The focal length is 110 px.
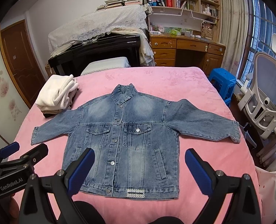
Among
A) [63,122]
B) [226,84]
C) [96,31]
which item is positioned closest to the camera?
[63,122]

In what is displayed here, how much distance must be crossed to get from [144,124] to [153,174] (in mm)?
232

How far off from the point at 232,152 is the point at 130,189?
47.3 cm

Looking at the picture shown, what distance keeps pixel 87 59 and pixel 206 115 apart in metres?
1.718

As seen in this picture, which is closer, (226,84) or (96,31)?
(226,84)

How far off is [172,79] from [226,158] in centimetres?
60.9

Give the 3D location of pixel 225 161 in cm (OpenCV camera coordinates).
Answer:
(38.0, 20.7, 34.1)

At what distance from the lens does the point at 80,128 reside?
0.534 meters

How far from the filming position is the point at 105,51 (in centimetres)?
132.3

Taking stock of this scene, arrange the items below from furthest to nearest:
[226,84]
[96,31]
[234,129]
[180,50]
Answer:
[180,50] → [96,31] → [226,84] → [234,129]

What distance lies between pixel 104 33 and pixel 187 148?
157.8cm

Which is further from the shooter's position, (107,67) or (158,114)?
(107,67)

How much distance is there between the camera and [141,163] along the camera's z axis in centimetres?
39.9

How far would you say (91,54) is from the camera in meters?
1.345

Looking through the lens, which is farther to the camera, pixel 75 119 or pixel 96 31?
pixel 96 31

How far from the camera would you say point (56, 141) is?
1.640 feet

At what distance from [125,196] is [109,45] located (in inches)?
60.58

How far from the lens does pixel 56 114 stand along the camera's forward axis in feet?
2.082

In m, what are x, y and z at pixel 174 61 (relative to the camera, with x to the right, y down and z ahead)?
(0.511, -0.714, 1.416)

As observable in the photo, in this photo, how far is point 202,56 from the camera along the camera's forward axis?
1360 millimetres

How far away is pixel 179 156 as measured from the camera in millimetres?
397

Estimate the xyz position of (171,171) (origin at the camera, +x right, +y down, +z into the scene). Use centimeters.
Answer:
(12.1, 21.6, 35.8)

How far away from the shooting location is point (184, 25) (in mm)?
1376
